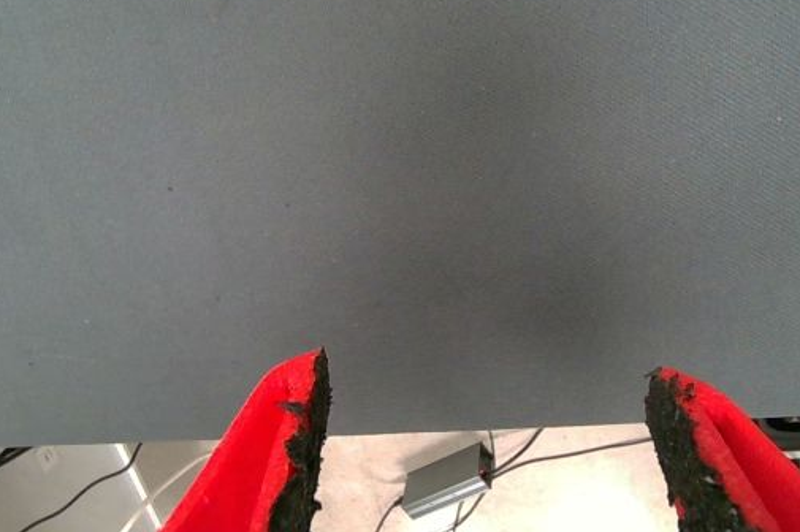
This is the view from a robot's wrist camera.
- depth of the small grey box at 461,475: 4.7 ft.
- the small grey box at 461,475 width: 0.3 ft.
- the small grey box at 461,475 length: 0.8 ft.
